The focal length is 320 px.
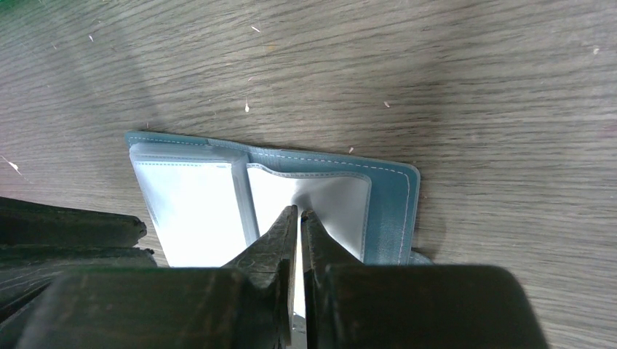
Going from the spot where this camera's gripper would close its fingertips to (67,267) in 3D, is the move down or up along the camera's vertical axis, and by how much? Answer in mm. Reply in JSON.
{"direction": "down", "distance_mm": 18}

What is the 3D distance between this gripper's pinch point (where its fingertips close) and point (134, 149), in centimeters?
9.5

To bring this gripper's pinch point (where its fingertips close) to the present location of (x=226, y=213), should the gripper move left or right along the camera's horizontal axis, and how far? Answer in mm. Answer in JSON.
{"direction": "left", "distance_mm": 35}

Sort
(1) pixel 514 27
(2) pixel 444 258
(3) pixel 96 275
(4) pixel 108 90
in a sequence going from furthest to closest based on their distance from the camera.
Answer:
(4) pixel 108 90 → (2) pixel 444 258 → (1) pixel 514 27 → (3) pixel 96 275

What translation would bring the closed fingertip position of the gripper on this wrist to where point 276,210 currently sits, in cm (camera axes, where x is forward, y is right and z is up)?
(0.0, -1.0, 0.3)

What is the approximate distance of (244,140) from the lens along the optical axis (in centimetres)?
14.8

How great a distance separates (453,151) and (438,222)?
0.103ft

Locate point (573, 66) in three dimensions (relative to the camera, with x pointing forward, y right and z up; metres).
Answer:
(0.085, 0.074, 0.031)

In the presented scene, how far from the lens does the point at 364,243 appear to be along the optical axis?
13.9 cm

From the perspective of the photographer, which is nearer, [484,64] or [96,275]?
[96,275]

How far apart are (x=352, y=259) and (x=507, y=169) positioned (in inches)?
2.51

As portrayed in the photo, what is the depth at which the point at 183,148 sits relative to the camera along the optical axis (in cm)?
15.7

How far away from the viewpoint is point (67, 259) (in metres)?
0.124

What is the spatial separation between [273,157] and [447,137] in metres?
0.072

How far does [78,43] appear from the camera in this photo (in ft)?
0.538

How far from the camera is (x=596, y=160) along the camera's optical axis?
0.093 m

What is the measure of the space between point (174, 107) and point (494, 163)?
142 mm

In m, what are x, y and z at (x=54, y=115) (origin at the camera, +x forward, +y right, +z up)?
(0.207, -0.166, 0.042)

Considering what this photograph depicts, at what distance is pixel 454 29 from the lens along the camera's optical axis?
0.093 meters

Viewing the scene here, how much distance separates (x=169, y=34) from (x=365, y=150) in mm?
99

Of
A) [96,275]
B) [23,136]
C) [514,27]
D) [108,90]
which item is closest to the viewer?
[96,275]

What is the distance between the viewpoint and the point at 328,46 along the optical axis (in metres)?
0.110

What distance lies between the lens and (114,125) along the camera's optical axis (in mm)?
185

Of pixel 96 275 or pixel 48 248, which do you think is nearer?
pixel 96 275

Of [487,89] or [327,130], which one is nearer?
[487,89]

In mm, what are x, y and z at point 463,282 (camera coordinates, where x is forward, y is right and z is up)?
(33, 17, -11)

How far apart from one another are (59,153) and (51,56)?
8.0cm
